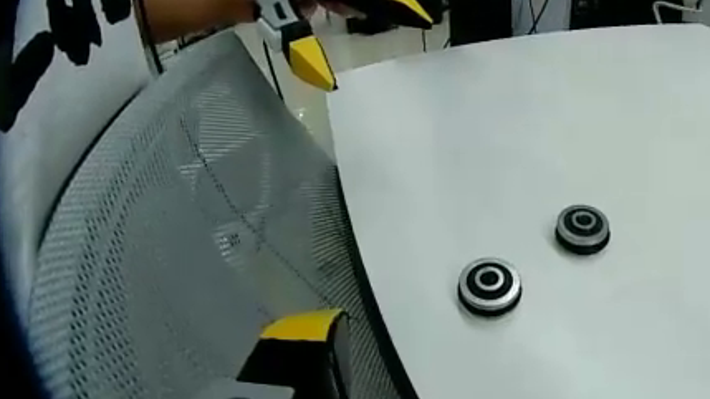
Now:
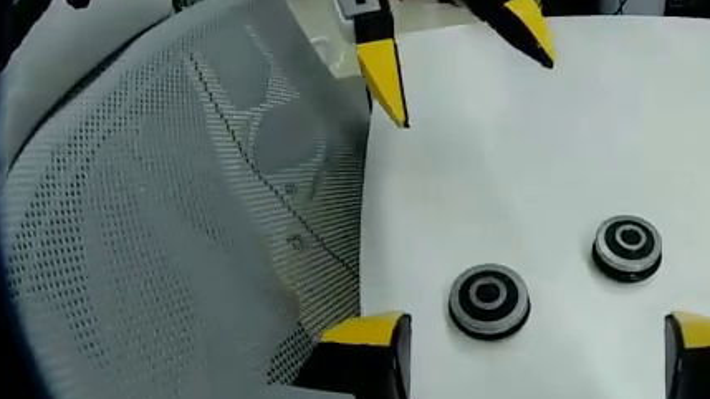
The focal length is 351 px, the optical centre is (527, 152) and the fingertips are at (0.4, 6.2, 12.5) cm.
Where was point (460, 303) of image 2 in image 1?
[469, 289]
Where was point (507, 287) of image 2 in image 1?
[502, 272]
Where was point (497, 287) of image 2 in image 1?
[495, 273]
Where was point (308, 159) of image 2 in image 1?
[288, 194]
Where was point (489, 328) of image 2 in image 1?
[494, 305]
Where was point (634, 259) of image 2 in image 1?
[589, 235]
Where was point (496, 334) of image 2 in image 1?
[500, 310]
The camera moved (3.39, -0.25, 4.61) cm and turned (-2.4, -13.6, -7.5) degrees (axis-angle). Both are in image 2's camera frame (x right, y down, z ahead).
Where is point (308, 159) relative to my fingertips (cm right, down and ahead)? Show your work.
Match in image 1: (288, 194)
Lens distortion: too large to triangulate
Estimated depth ≈ 24.3 cm
Right of the camera ≈ -17.6 cm
Down from the camera ≈ 0.6 cm
From the fingertips = (right, down, depth) − fingertips = (-17.6, 0.6, 24.3) − (0.4, 6.2, 12.5) = (-18.0, -5.6, 11.8) cm
Would the fingertips close on that exact spot? no
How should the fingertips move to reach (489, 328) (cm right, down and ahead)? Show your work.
Match in image 1: (494, 305)
Lens distortion: noticeable, but triangulation still works here
With the camera's turn undone = (494, 305) rotated by (2.4, 13.6, 7.5) degrees = (559, 288)
Parallax in x = 559 − 489 = 70 px
Pixels from centre = 559 − 527 = 32 px
Depth = (focal length × move right − pixels from centre × move ahead) / parallax = (351 × 3.39 − 32 × 4.61) / 70 = (1189.89 − 147.52) / 70 = 1042.37 / 70 = 14.9 cm
Right of the camera ≈ -1.8 cm
Down from the camera ≈ 8.3 cm
From the fingertips = (right, down, depth) − fingertips = (-1.8, 8.3, 14.9) − (0.4, 6.2, 12.5) = (-2.2, 2.1, 2.4) cm
Would the fingertips close on that exact spot? no
